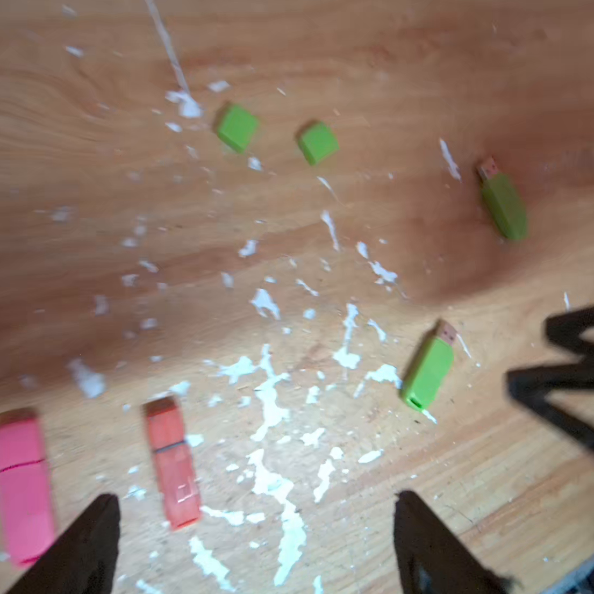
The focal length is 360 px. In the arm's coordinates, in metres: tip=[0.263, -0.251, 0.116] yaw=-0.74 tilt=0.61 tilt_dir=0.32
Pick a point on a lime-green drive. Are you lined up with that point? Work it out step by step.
Lime-green drive: at (427, 369)
Going straight down, the gripper lands at: (195, 421)
Error right in the picture ~ 0.145 m
Error up in the picture ~ 0.021 m
Picture right, in the arm's axes = (cos(yaw), sin(yaw)) = (cos(-0.74), sin(-0.74)) = (0.738, -0.674)
Picture up, in the arm's axes = (-sin(yaw), cos(yaw)) = (0.674, 0.738)
Move = error right * picture right + error up * picture up = 0.145 * (0.738, -0.674) + 0.021 * (0.674, 0.738) = (0.121, -0.082) m
Target = tip + move = (0.263, -0.251) + (0.121, -0.082) = (0.384, -0.333) m
Length of the move = sqrt(0.121**2 + (-0.082)**2) = 0.146 m
Lined up (within 0.02 m)? 0.146 >= 0.02, so no
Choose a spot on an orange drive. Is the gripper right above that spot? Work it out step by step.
Orange drive: at (173, 470)
Going straight down, the gripper lands at: (195, 421)
Error right in the picture ~ -0.012 m
Error up in the picture ~ -0.020 m
Picture right, in the arm's axes = (cos(yaw), sin(yaw)) = (cos(-0.74), sin(-0.74)) = (0.738, -0.674)
Picture up, in the arm's axes = (-sin(yaw), cos(yaw)) = (0.674, 0.738)
Move = error right * picture right + error up * picture up = -0.012 * (0.738, -0.674) + (-0.020) * (0.674, 0.738) = (-0.022, -0.007) m
Target = tip + move = (0.263, -0.251) + (-0.022, -0.007) = (0.241, -0.258) m
Length of the move = sqrt((-0.022)**2 + (-0.007)**2) = 0.023 m
Lined up (within 0.02 m)? 0.023 >= 0.02, so no
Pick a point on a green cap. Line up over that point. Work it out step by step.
Green cap: at (236, 126)
Going straight down, the gripper lands at: (195, 421)
Error right in the picture ~ 0.019 m
Error up in the picture ~ 0.146 m
Picture right, in the arm's axes = (cos(yaw), sin(yaw)) = (cos(-0.74), sin(-0.74)) = (0.738, -0.674)
Picture up, in the arm's axes = (-sin(yaw), cos(yaw)) = (0.674, 0.738)
Move = error right * picture right + error up * picture up = 0.019 * (0.738, -0.674) + 0.146 * (0.674, 0.738) = (0.112, 0.095) m
Target = tip + move = (0.263, -0.251) + (0.112, 0.095) = (0.375, -0.156) m
Length of the move = sqrt(0.112**2 + 0.095**2) = 0.147 m
Already lined up (within 0.02 m)? 0.147 >= 0.02, so no
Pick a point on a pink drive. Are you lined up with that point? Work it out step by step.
Pink drive: at (22, 487)
Going straight down, the gripper lands at: (195, 421)
Error right in the picture ~ -0.076 m
Error up in the picture ~ -0.019 m
Picture right, in the arm's axes = (cos(yaw), sin(yaw)) = (cos(-0.74), sin(-0.74)) = (0.738, -0.674)
Picture up, in the arm's axes = (-sin(yaw), cos(yaw)) = (0.674, 0.738)
Move = error right * picture right + error up * picture up = -0.076 * (0.738, -0.674) + (-0.019) * (0.674, 0.738) = (-0.069, 0.037) m
Target = tip + move = (0.263, -0.251) + (-0.069, 0.037) = (0.194, -0.214) m
Length of the move = sqrt((-0.069)**2 + 0.037**2) = 0.078 m
Lined up (within 0.02 m)? 0.078 >= 0.02, so no
